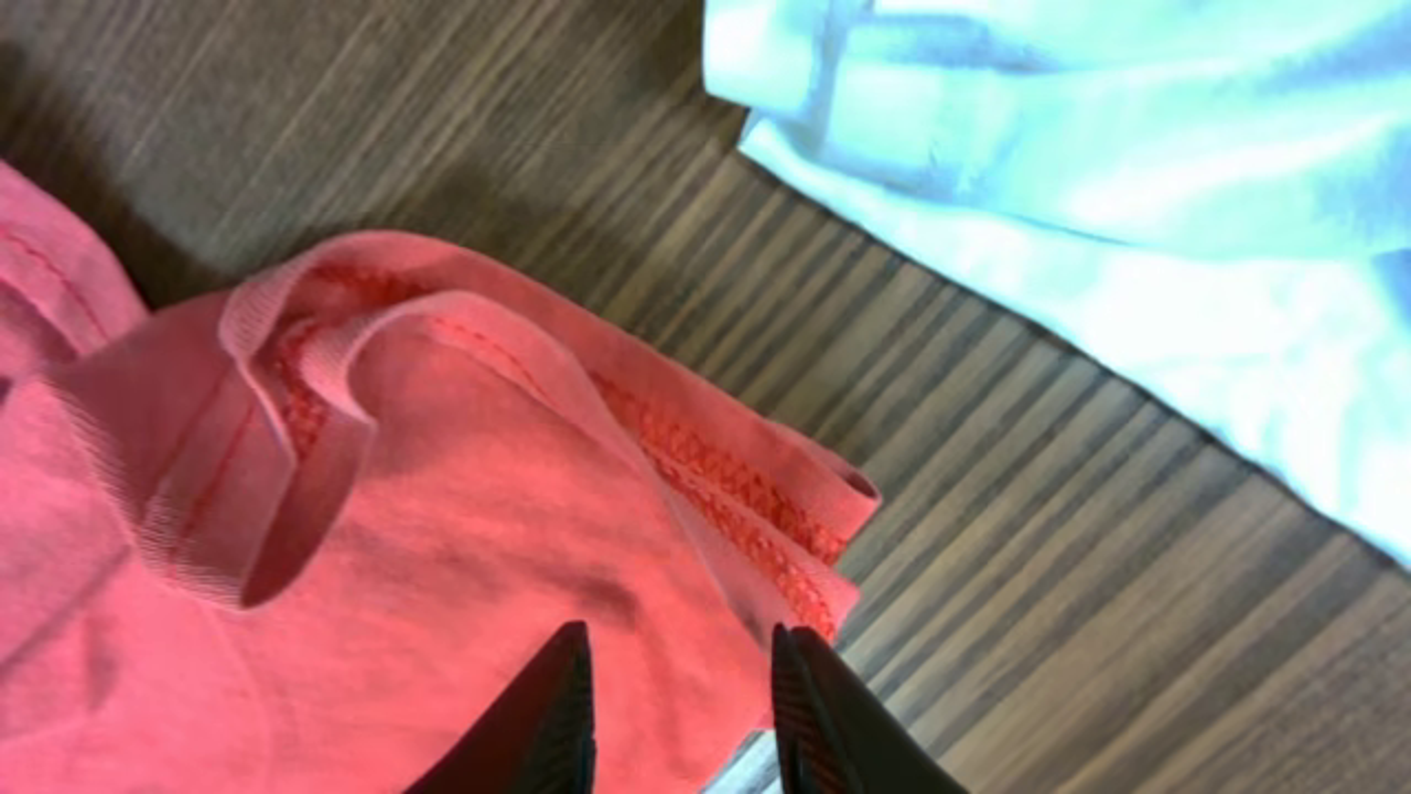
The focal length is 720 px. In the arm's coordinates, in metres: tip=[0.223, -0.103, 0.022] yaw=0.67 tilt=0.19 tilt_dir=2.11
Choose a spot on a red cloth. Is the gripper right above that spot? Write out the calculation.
Red cloth: pixel (360, 466)
Going straight down, the gripper lands at: (695, 563)
Offset right in the image ≈ -0.057 m
Offset up in the image ≈ 0.016 m
Image right, in the arm's axes = (cos(yaw), sin(yaw)) = (cos(0.67), sin(0.67)) = (0.784, 0.621)
Image up, in the arm's axes = (-sin(yaw), cos(yaw)) = (-0.621, 0.784)
Move = offset right · image right + offset up · image up = -0.057 · (0.784, 0.621) + 0.016 · (-0.621, 0.784) = (-0.055, -0.023) m
New position = tip + move = (0.223, -0.103) + (-0.055, -0.023) = (0.168, -0.126) m
Length of the move = √((-0.055)² + (-0.023)²) = 0.060 m
Lined up (within 0.02 m)? 0.060 ≥ 0.02, so no
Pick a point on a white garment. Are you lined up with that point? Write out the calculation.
White garment: pixel (1129, 157)
Going straight down, the gripper lands at: (695, 563)
Offset right in the image ≈ 0.063 m
Offset up in the image ≈ 0.065 m
Image right, in the arm's axes = (cos(yaw), sin(yaw)) = (cos(0.67), sin(0.67)) = (0.784, 0.621)
Image up, in the arm's axes = (-sin(yaw), cos(yaw)) = (-0.621, 0.784)
Move = offset right · image right + offset up · image up = 0.063 · (0.784, 0.621) + 0.065 · (-0.621, 0.784) = (0.009, 0.090) m
New position = tip + move = (0.223, -0.103) + (0.009, 0.090) = (0.232, -0.013) m
Length of the move = √(0.009² + 0.090²) = 0.090 m
Lined up (within 0.02 m)? 0.090 ≥ 0.02, so no
